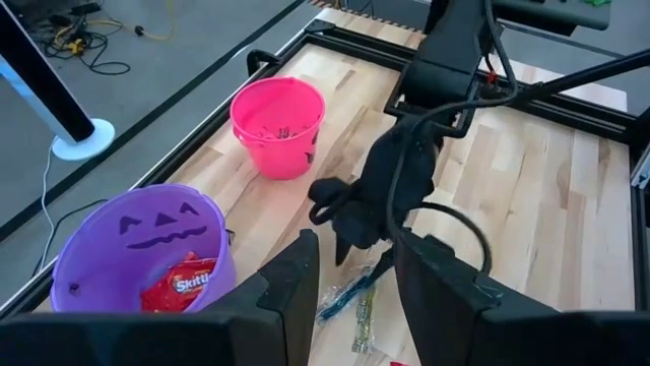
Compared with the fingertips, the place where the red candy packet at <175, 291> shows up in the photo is lower.
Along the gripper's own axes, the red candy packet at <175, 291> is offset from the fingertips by 8 in to the left, 9 in down and 10 in forward.
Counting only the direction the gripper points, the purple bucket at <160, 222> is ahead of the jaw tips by 12 in.
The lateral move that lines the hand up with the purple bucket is 9 in to the left.
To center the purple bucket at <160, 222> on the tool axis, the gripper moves 9 in to the left and 5 in down.
